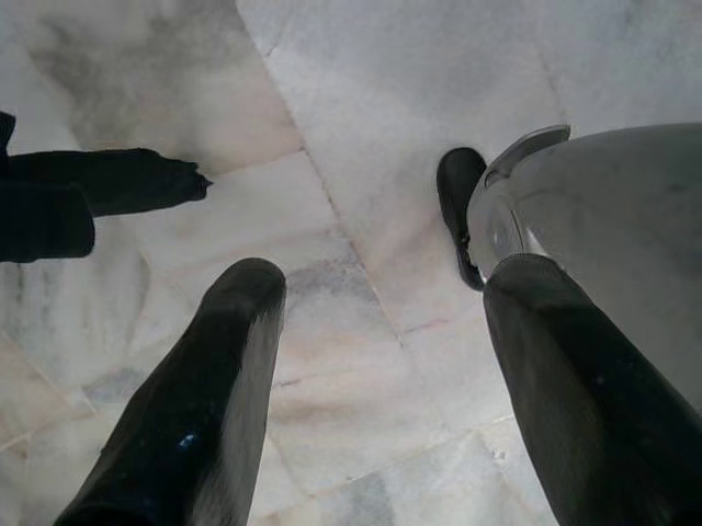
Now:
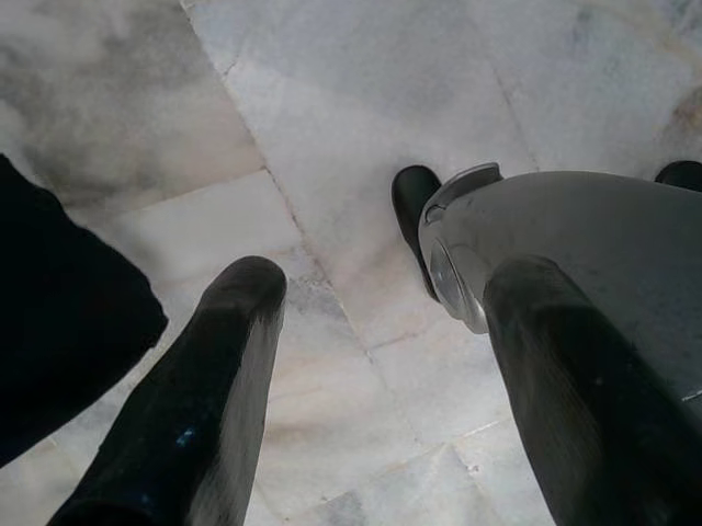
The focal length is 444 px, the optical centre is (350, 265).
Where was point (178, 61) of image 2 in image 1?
[221, 42]
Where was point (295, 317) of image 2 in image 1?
[328, 299]
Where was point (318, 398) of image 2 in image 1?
[347, 379]
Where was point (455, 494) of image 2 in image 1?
[480, 481]
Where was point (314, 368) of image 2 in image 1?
[344, 350]
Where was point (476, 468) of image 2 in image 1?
[503, 456]
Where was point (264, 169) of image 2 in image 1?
[303, 150]
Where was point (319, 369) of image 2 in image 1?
[350, 351]
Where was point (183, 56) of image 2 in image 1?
[227, 36]
